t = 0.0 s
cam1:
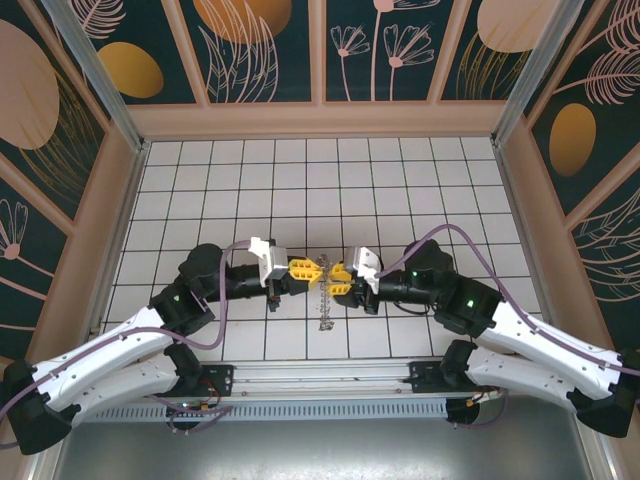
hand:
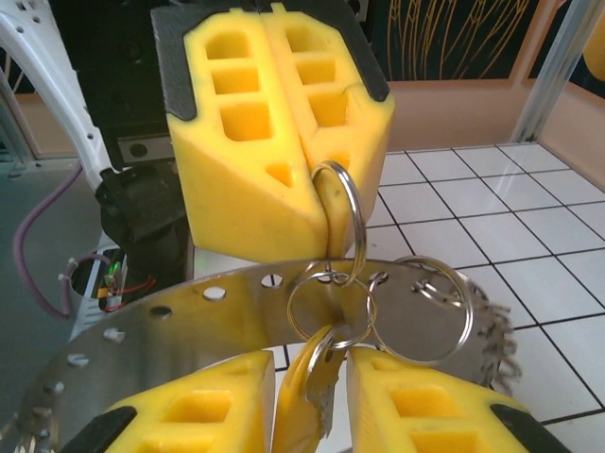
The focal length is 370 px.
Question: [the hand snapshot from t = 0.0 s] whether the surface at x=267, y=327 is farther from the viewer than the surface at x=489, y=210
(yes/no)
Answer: No

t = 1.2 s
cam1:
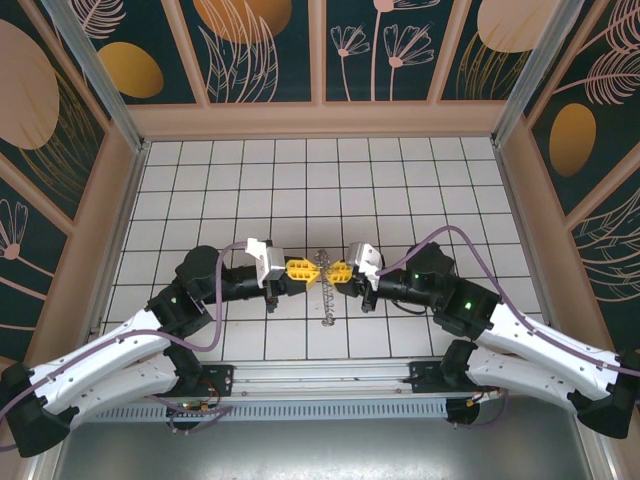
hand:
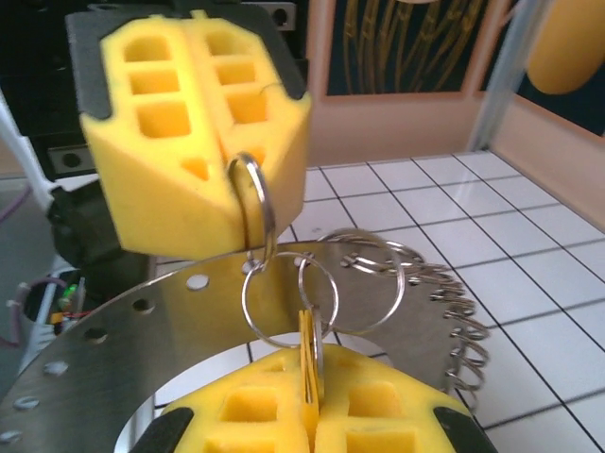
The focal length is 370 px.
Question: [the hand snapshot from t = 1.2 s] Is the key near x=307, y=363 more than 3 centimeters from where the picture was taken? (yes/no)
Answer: Yes

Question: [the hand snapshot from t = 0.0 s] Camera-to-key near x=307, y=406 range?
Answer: Approx. 8.4 centimeters

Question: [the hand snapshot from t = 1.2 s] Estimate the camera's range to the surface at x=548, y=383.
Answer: Approx. 39.6 centimeters

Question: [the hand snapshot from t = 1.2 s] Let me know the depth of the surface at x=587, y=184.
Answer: Approx. 67.0 centimeters

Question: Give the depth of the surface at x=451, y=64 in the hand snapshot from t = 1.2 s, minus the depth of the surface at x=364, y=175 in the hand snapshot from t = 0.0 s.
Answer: 67.7 centimeters

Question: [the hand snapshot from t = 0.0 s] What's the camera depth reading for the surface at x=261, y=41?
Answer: Approx. 8.8 centimeters

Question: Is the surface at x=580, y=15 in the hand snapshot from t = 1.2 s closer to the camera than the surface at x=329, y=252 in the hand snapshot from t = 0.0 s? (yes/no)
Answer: No

